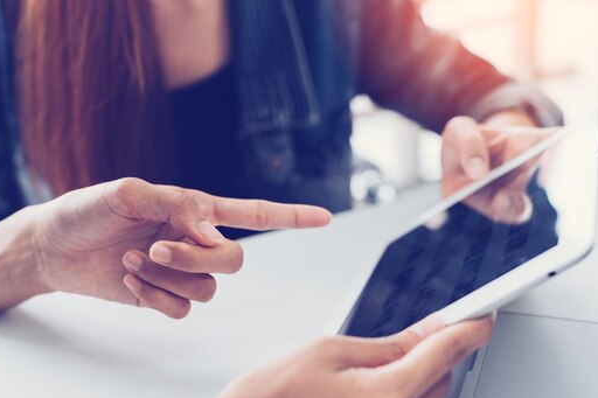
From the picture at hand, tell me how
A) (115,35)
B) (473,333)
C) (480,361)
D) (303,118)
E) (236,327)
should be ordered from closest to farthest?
(473,333) < (480,361) < (236,327) < (115,35) < (303,118)

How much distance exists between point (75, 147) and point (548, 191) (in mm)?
549

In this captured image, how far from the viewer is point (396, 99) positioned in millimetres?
1083

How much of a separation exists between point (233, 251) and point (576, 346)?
260 mm

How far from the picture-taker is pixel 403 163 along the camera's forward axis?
7.74 feet

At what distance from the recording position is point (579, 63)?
8.89 ft

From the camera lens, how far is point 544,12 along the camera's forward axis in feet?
8.70

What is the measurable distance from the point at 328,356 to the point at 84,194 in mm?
231

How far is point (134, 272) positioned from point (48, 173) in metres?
0.35

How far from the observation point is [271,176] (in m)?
1.05

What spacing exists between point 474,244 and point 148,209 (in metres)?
0.24

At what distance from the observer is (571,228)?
0.48 metres

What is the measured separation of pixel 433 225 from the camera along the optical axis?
2.20ft

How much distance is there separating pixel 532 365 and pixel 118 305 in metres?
0.35

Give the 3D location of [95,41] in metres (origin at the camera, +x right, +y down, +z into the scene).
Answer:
(-0.22, -0.17, 0.86)

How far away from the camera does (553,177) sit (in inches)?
23.1

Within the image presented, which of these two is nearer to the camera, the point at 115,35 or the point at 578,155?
the point at 578,155

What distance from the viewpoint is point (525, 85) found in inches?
38.0

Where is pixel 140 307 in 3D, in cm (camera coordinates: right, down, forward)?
(-14, 9, 69)

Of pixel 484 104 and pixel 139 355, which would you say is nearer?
pixel 139 355

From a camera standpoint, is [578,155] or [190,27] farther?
[190,27]

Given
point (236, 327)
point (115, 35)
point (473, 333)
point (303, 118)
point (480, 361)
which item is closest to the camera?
point (473, 333)

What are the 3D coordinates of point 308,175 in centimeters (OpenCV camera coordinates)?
(1, -3, 109)
